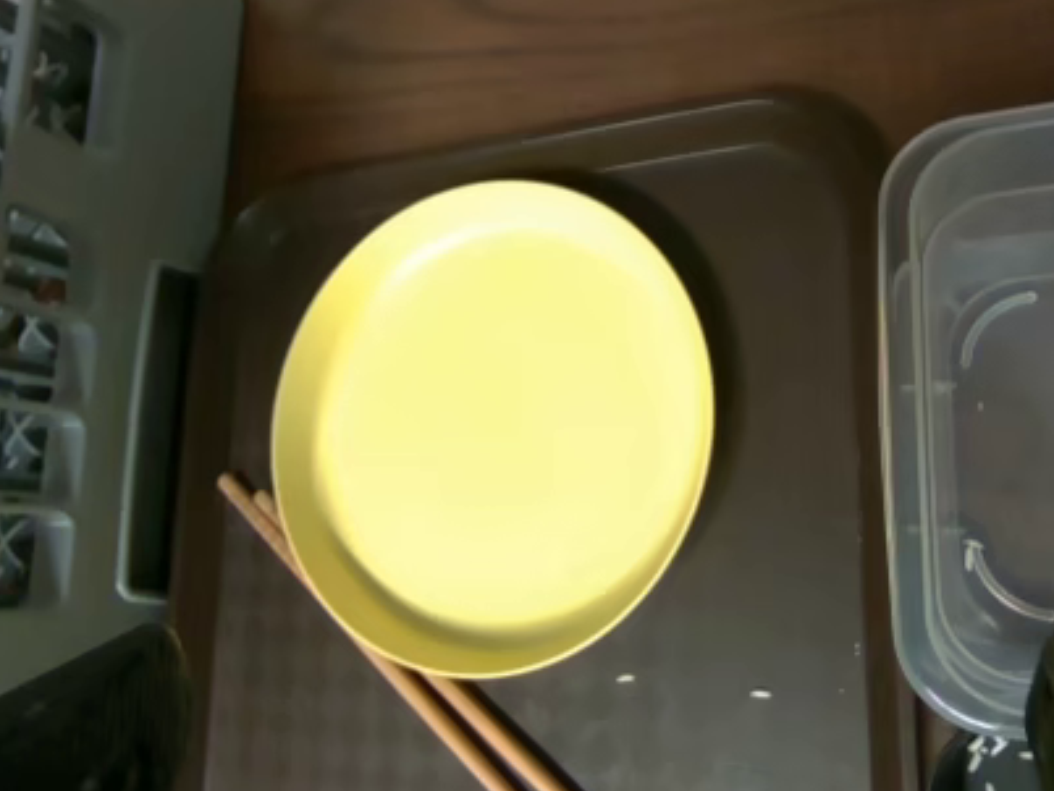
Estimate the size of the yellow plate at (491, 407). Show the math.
Real size ≈ 18.5 cm
Opposite edges: (492, 184), (492, 674)
Apparent size = 674 - 184 = 490 px
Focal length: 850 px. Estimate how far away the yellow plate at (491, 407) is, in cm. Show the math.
Depth = focal length * real size / apparent size = 850 * 18.5 / 490 = 32.1 cm
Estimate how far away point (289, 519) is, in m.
0.340
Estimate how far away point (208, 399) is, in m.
0.384
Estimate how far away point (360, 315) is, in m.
0.352
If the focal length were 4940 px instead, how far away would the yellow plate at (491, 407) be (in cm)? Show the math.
Depth = focal length * real size / apparent size = 4940 * 18.5 / 490 = 186.5 cm
